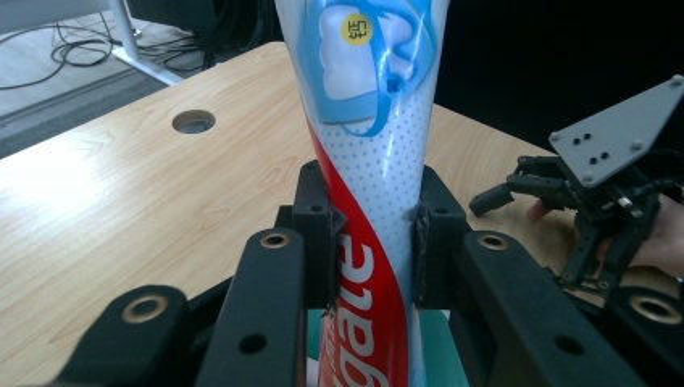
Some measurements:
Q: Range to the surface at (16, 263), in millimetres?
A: 268 mm
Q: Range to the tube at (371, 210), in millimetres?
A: 84 mm
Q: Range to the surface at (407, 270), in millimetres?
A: 89 mm
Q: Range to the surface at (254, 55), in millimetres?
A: 548 mm
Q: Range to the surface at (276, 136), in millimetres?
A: 413 mm
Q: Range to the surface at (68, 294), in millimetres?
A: 256 mm
